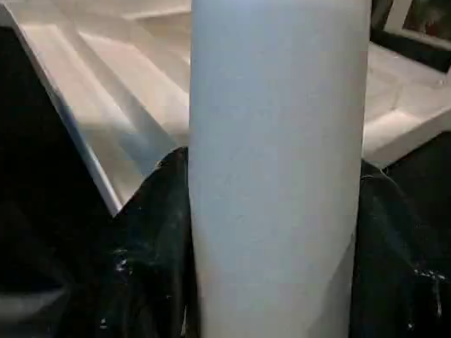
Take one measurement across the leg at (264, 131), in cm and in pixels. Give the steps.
Physical span ≈ 4.1 cm
Edge pixels: (190, 130), (362, 134)
Apparent span = √((362 - 190)² + (134 - 130)²) = 172 px
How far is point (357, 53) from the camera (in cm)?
7.5
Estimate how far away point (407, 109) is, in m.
0.353
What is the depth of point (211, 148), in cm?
7.6
